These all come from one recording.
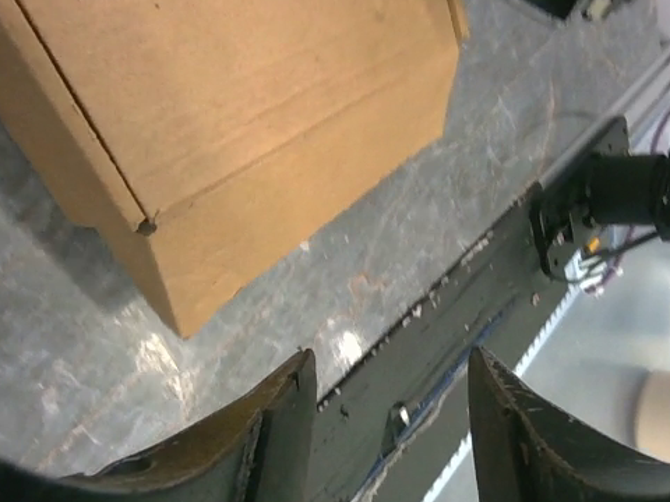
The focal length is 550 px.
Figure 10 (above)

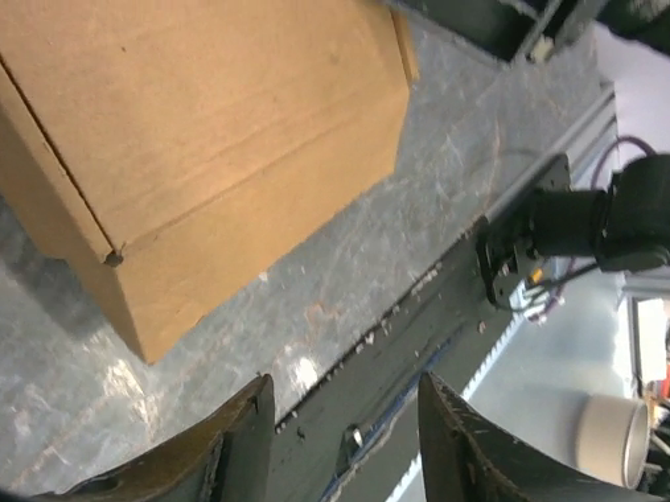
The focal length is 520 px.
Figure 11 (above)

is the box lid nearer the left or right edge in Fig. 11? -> Left.
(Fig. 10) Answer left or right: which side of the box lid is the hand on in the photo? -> Right.
